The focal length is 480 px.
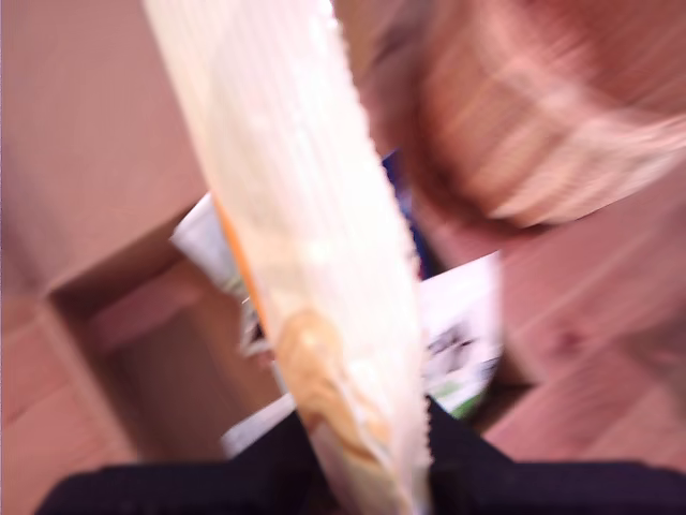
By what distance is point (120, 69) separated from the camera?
29.7cm

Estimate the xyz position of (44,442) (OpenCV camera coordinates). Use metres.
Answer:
(-0.173, 0.101, 0.275)

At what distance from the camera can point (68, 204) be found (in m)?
0.28

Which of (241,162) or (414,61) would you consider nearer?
(241,162)

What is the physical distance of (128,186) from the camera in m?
0.29

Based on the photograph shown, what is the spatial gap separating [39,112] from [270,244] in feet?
0.92

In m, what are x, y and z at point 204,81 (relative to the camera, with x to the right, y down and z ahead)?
(-0.021, -0.026, 0.069)

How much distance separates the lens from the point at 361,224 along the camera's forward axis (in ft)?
0.23

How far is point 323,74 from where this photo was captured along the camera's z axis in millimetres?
70

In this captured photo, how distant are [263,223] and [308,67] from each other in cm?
2.3

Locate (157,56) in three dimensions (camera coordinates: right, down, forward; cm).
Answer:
(-12.1, -12.9, 30.4)

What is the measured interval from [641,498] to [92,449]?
0.30m

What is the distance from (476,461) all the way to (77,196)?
0.28 m

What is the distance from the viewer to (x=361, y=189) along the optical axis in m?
0.07

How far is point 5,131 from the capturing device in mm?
270

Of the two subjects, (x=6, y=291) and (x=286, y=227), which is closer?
(x=286, y=227)

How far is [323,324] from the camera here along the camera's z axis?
70 millimetres

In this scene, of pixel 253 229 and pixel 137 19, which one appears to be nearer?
pixel 253 229

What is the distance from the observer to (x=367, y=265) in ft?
0.23

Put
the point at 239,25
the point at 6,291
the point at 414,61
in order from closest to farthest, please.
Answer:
1. the point at 239,25
2. the point at 6,291
3. the point at 414,61

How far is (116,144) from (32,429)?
0.17m

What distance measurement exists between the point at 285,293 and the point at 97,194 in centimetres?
25.7

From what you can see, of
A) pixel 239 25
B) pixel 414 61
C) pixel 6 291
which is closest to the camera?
pixel 239 25
